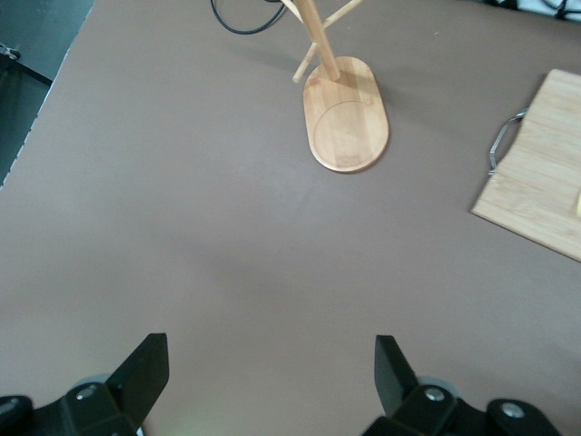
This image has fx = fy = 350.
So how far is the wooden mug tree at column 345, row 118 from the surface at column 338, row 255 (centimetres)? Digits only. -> 23.8
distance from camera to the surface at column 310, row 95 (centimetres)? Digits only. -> 64.1
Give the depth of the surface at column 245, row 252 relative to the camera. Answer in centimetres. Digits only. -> 64.5
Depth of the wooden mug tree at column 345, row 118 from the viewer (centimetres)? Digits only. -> 61.1
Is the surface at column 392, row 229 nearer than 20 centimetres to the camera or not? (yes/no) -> no
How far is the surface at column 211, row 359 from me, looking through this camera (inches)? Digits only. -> 24.9
